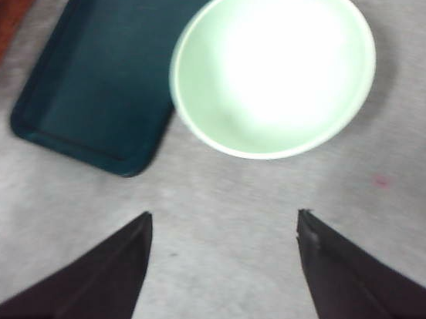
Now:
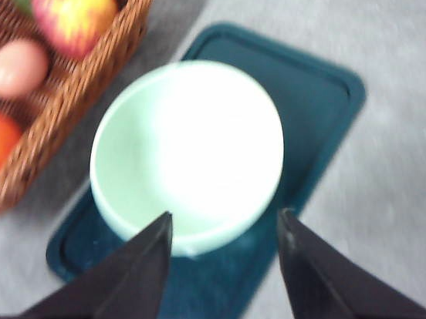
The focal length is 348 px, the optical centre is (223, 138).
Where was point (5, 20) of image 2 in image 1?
out of view
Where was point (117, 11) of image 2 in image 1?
out of view
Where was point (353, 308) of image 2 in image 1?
on the gripper
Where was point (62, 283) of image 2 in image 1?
[29, 142]
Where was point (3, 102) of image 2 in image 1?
out of view
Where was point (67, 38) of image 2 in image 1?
out of view
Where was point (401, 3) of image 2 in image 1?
out of view
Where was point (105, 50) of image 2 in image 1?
out of view
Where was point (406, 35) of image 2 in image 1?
out of view
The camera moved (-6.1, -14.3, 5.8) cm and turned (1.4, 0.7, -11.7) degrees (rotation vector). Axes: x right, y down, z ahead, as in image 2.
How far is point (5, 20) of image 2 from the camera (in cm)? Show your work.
In image 1: out of view, so can't triangulate
Depth ≈ 36.7 cm
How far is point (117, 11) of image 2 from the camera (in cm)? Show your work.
In image 1: out of view, so can't triangulate
Depth ≈ 31.8 cm
